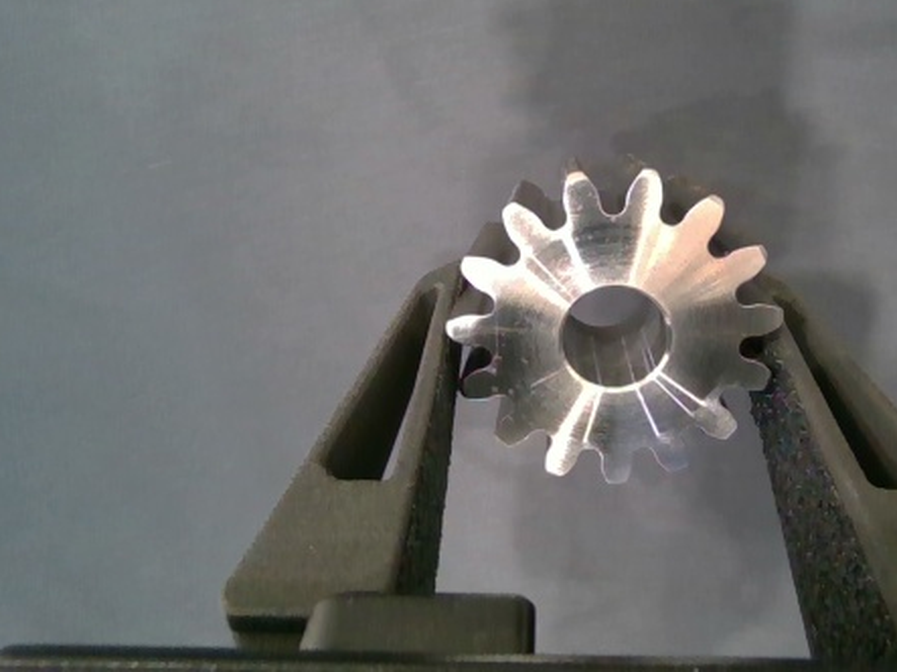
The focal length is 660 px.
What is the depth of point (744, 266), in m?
0.096
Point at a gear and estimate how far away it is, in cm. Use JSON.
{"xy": [646, 359], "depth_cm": 10.3}
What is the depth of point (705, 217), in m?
0.094
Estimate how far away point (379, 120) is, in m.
0.160
